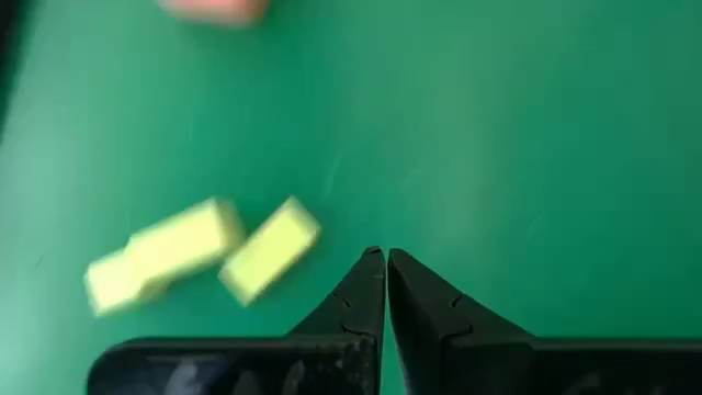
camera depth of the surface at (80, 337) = 245 millimetres
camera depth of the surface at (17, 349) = 249 millimetres
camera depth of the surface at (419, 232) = 231 millimetres
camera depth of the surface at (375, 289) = 76 millimetres
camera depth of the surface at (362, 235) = 234 millimetres
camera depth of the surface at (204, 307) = 240 millimetres
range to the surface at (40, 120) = 257 millimetres
